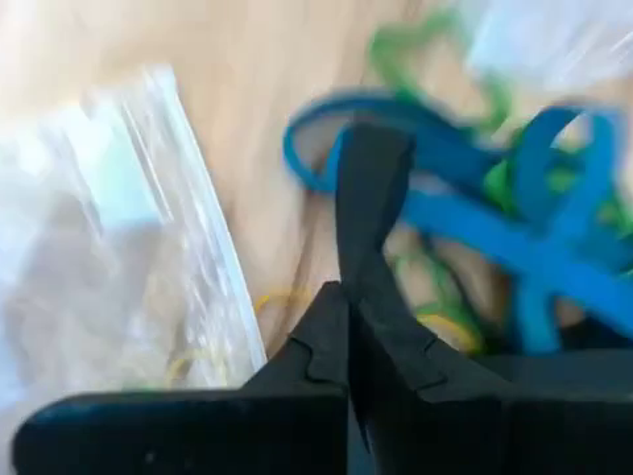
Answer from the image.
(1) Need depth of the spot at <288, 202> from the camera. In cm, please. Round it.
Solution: From the lens, the spot at <288, 202> is about 17 cm away.
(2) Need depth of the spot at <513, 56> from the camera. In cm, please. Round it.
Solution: From the lens, the spot at <513, 56> is about 20 cm away.
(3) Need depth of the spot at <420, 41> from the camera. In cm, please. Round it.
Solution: From the lens, the spot at <420, 41> is about 19 cm away.
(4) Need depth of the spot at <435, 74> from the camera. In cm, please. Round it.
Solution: From the lens, the spot at <435, 74> is about 19 cm away.
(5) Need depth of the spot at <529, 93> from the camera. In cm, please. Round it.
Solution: From the lens, the spot at <529, 93> is about 20 cm away.
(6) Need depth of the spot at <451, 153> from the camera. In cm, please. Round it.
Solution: From the lens, the spot at <451, 153> is about 17 cm away.
